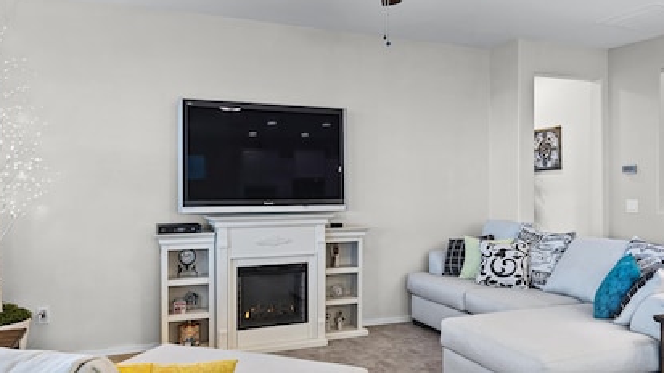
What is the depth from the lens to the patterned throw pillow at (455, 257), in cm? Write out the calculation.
Edges: (457, 237), (452, 276)
Physical span across the view ≈ 34.7 cm
Apparent span = √((457 − 452)² + (276 − 237)²) = 39 px
Focal length ≈ 560 px
Depth = focal length × physical span ÷ apparent span = 560 × 34.7 ÷ 39 = 498.3 cm
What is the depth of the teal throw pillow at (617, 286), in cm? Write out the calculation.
Edges: (634, 256), (597, 318)
Physical span across the view ≈ 41.9 cm
Apparent span = √((634 − 597)² + (318 − 256)²) = 72 px
Depth = focal length × physical span ÷ apparent span = 560 × 41.9 ÷ 72 = 325.9 cm
